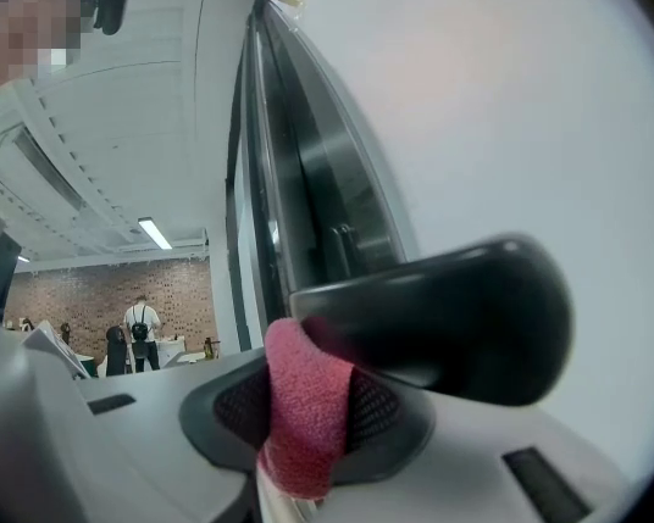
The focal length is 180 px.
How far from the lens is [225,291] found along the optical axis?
218.8cm

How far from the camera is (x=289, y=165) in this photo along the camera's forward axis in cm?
16.8

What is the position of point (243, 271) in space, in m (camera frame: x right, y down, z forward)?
(-0.641, 0.080, 1.324)

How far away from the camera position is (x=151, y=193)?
162.5 cm

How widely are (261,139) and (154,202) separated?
283.9 centimetres

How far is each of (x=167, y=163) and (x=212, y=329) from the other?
281.9cm

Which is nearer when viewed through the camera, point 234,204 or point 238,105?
point 238,105

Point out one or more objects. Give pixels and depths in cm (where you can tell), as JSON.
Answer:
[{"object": "pink cloth", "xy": [305, 416], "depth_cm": 7.7}, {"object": "rigid door handle", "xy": [441, 311]}]

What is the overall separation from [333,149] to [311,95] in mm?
84

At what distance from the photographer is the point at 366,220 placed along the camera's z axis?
115mm

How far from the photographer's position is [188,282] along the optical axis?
2.899 metres

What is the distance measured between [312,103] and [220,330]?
257.7 centimetres

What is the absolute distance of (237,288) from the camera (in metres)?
1.550

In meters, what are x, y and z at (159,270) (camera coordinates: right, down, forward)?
(-3.135, 0.203, 2.652)

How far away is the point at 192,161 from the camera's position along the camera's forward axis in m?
1.446

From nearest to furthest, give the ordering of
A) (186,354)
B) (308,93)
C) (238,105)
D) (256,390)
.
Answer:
1. (256,390)
2. (308,93)
3. (238,105)
4. (186,354)

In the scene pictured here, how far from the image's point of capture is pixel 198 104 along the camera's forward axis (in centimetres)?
92.2

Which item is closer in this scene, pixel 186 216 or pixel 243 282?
pixel 243 282
